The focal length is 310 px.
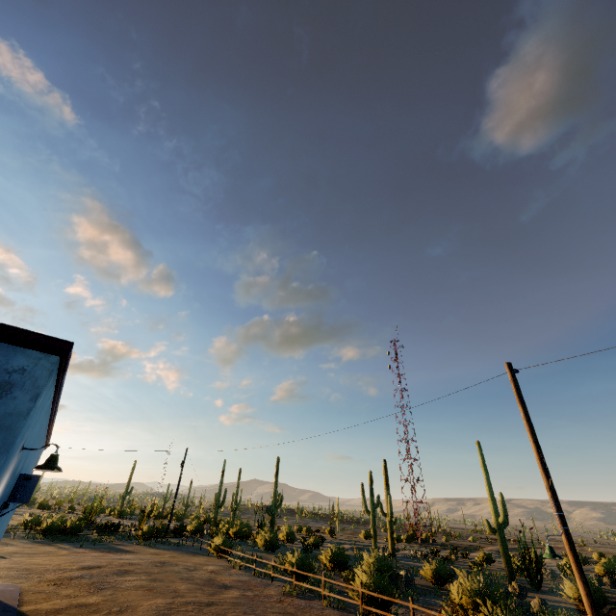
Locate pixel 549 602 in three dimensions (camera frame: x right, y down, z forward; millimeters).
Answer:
(15583, 19004, 19906)

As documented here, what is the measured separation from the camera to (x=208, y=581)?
1562 centimetres

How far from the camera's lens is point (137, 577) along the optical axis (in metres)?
14.7

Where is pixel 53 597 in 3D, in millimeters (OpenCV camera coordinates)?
(-9292, 10557, 11242)

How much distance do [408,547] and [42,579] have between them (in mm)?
67164

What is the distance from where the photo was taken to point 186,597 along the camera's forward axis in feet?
40.4

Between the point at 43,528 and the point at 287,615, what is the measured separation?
29.2m

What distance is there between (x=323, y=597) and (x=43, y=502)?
82174 millimetres

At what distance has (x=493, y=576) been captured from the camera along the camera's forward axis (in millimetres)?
27984

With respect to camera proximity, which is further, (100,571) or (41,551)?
(41,551)

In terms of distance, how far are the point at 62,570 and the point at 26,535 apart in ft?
56.2

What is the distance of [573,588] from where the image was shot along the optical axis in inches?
688

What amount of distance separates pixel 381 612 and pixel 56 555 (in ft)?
71.4

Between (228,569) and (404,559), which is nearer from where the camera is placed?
(228,569)

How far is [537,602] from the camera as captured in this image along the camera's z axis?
1630cm

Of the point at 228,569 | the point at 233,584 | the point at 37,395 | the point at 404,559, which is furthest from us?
the point at 404,559

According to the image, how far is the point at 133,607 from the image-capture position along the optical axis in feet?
34.4

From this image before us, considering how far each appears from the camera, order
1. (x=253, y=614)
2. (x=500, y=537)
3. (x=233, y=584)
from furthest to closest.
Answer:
(x=500, y=537) → (x=233, y=584) → (x=253, y=614)

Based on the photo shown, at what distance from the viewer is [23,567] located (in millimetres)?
15711

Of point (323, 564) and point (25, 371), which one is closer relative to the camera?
point (25, 371)

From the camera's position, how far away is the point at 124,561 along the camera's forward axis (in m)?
18.9

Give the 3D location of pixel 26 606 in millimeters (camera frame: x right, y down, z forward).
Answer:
(-9191, 9756, 10055)

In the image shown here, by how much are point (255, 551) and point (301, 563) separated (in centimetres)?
1641
